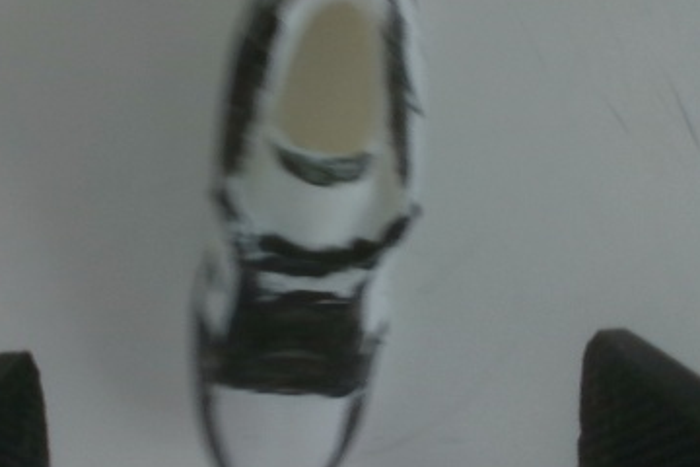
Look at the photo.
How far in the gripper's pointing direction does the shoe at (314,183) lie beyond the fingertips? Estimated 10.0 centimetres.
